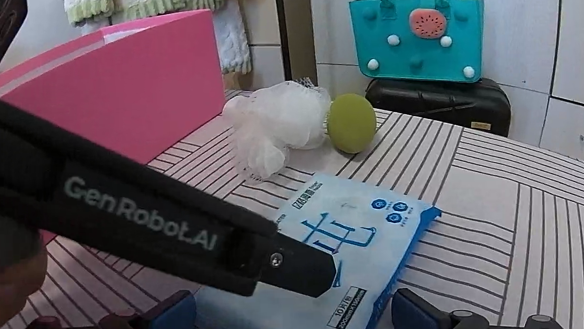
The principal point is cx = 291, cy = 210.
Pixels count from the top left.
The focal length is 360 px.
[request] Give the green sponge's coordinates in the camera frame, in centimetres, with axes x forward, y left, z up.
[reply] (25.2, -4.3, 6.7)
